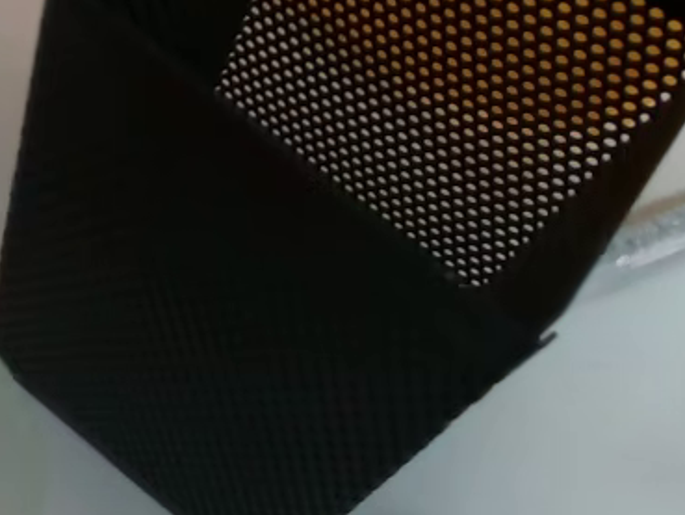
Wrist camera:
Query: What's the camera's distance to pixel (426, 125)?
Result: 20.9 centimetres
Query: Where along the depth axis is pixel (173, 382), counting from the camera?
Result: 17.8 centimetres
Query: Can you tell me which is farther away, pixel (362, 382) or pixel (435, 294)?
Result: pixel (362, 382)
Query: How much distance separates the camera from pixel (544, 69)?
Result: 18.9 centimetres
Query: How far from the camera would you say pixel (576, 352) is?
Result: 26.1 centimetres
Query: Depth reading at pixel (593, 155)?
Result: 19.5 centimetres
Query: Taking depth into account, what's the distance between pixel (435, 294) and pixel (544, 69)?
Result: 7.3 centimetres
